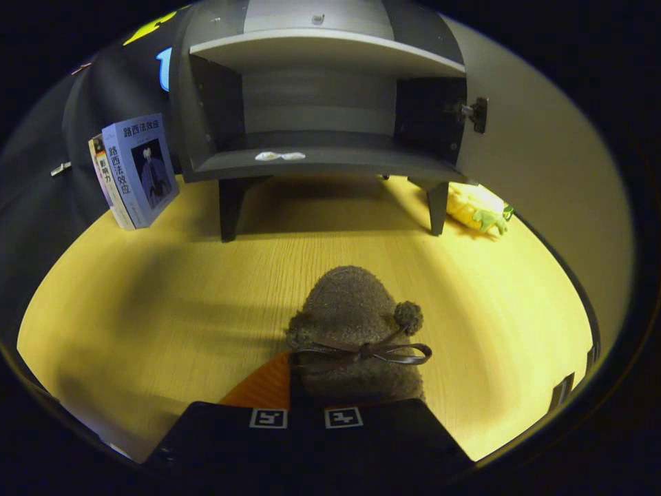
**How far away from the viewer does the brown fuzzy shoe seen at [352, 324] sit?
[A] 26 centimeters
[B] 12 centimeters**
B

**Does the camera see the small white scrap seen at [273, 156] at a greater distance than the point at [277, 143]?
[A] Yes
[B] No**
B

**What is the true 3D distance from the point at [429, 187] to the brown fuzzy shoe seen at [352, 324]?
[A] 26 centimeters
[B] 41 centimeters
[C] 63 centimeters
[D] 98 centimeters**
A

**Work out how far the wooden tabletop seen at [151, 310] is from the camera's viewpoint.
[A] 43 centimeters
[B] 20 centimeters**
B

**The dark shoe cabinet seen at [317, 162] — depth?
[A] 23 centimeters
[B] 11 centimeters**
A

